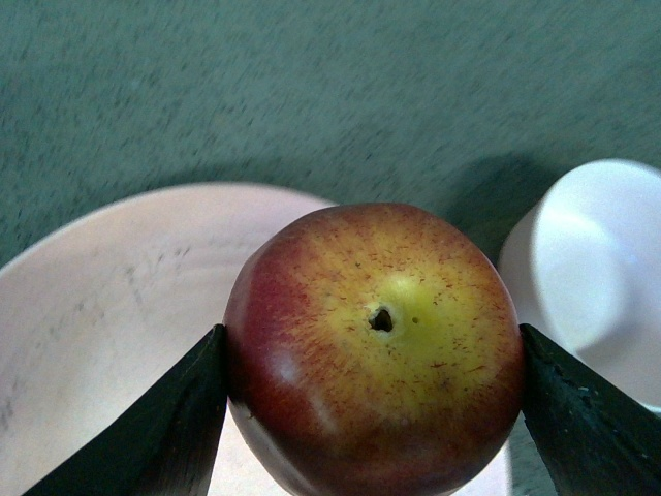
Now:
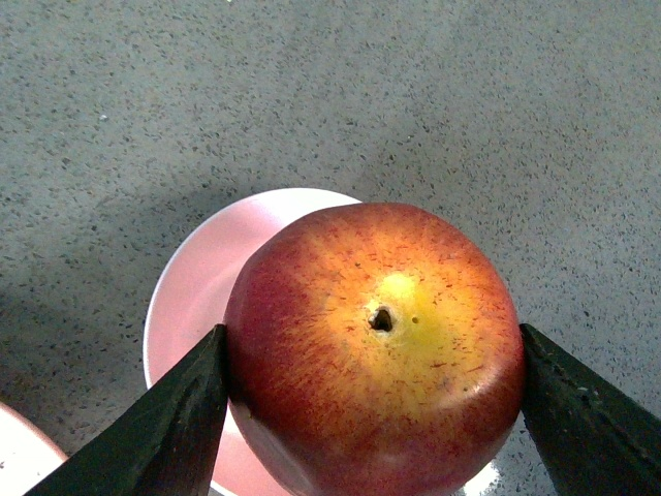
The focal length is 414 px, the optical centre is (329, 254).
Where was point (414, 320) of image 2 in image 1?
moved
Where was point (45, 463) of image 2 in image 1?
hidden
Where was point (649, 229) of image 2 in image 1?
out of view
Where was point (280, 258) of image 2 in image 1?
moved
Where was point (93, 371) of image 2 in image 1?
hidden
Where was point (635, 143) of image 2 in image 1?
out of view
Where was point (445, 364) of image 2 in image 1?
moved
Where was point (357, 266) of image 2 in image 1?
moved
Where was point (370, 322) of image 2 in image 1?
moved
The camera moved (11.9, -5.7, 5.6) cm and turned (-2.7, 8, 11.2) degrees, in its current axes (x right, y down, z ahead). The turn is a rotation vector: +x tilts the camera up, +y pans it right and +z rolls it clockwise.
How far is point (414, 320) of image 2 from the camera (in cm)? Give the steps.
In image 1: it moved, so can't triangulate
Estimated depth ≈ 8.5 cm
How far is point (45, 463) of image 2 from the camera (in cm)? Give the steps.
In image 1: hidden, so can't triangulate
Estimated depth ≈ 13.3 cm
